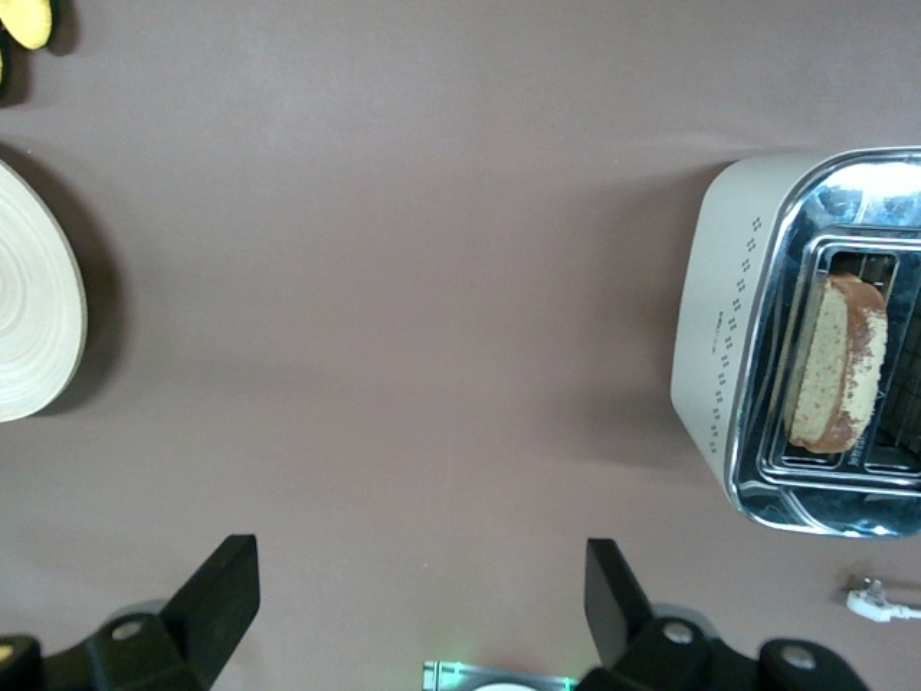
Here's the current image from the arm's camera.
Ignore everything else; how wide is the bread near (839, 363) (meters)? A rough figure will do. 0.05 metres.
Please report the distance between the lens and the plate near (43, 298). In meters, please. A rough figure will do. 0.53 metres.
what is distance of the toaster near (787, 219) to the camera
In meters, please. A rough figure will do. 0.32 metres.
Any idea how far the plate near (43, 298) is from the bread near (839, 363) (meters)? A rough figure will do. 0.66 metres.
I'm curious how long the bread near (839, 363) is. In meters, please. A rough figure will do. 0.10 metres.
